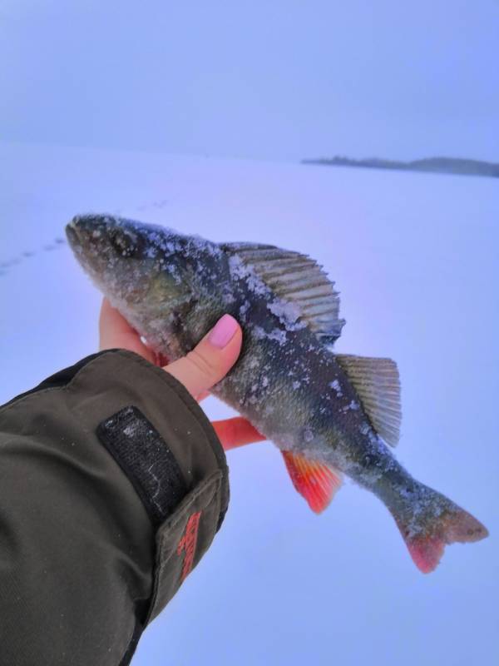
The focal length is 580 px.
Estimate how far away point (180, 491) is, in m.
0.265
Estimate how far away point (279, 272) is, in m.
0.349
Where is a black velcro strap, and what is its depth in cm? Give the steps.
Position in the image: (145, 460)
Edges: (116, 413), (173, 509)
Span in the image = sqrt((173 - 116)^2 + (509 - 413)^2) = 112 px
Physical span: about 5.0 cm
Distance = focal length * physical span / span in the image = 580 * 5.0 / 112 = 25.9 cm
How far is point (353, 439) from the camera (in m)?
0.346
